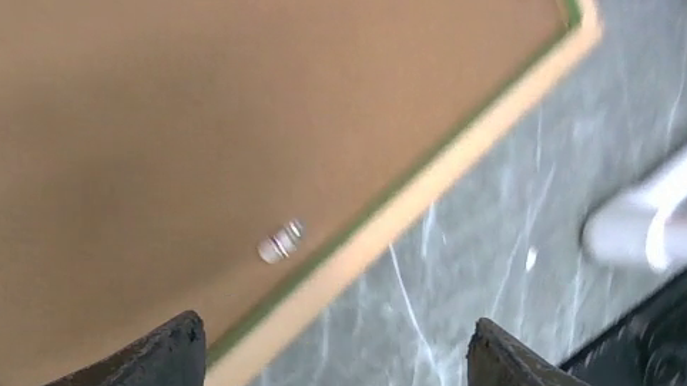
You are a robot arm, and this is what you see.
[INFO] the brown backing board at (13,83) left/right from fingers (m; use signs: + is right): -0.093
[INFO] the brown backing board at (13,83) distance along gripper axis (m): 0.065
